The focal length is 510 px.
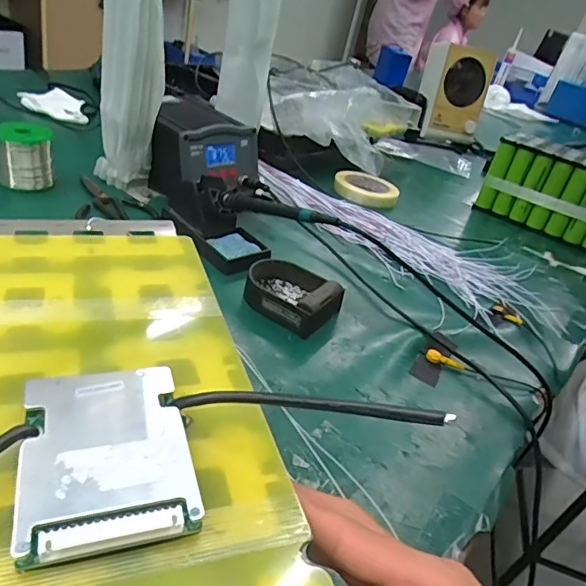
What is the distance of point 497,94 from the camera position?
242.9cm

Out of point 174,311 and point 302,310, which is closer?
point 174,311

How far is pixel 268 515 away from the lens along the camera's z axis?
19.9cm

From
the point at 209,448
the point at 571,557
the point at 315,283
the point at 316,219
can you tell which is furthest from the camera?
the point at 571,557

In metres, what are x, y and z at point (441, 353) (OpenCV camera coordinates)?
(0.157, 0.064, 0.542)

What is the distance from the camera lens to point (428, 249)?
72.9cm

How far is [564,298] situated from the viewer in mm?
730

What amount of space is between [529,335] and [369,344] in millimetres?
211

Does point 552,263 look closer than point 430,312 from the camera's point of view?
No

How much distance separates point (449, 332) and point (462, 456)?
176mm

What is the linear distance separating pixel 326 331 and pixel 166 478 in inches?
14.66

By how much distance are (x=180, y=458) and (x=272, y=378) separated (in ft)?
0.898

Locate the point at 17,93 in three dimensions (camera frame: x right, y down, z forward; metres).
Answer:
(-0.516, -0.374, 0.959)

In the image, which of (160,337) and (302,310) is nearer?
(160,337)

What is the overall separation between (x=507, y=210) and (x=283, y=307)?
0.646 m

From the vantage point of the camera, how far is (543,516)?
1.308 meters

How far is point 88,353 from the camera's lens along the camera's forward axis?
0.255m

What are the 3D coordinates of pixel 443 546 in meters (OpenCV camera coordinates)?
(0.107, 0.181, 0.366)

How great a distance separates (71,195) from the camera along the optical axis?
0.697m

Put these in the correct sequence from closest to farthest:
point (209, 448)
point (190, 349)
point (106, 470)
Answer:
1. point (106, 470)
2. point (209, 448)
3. point (190, 349)

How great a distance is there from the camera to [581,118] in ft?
7.961

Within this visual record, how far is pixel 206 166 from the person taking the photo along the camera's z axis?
71.8 cm

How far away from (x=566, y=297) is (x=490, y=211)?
318mm
